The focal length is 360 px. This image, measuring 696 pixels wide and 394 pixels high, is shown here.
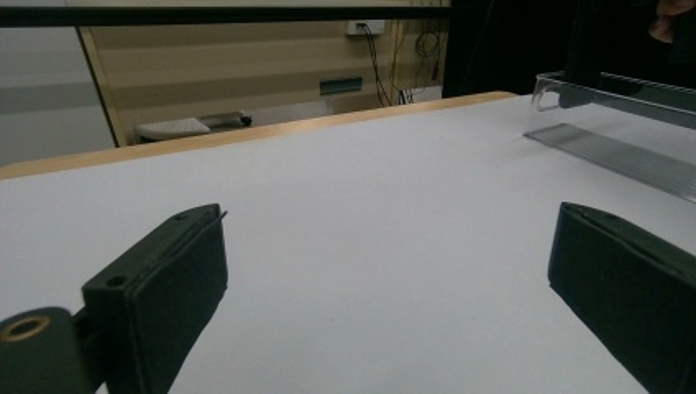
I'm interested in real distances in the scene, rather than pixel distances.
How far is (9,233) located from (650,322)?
35.1 centimetres

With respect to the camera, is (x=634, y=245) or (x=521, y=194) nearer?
(x=634, y=245)

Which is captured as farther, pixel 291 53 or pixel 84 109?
pixel 291 53

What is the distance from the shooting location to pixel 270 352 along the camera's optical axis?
0.581 ft

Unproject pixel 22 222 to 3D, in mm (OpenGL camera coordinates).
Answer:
(-243, -19, -263)

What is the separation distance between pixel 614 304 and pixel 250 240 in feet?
0.716

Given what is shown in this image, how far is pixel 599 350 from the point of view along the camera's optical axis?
0.183 meters

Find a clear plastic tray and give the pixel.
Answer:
(624,148)

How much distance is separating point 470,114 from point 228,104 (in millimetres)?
1131

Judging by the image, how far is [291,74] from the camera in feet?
4.814

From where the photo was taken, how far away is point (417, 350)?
0.181 meters

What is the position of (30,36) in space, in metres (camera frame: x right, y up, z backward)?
(-0.916, 0.461, -1.018)

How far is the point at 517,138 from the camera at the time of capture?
441 mm

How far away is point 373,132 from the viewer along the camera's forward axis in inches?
17.50

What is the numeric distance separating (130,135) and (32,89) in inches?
11.46

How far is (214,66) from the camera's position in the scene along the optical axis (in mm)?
1311

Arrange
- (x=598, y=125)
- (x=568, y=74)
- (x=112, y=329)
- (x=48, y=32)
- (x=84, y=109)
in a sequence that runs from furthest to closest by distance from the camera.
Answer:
(x=84, y=109) > (x=48, y=32) > (x=568, y=74) > (x=598, y=125) > (x=112, y=329)

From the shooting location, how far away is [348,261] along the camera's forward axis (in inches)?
9.33
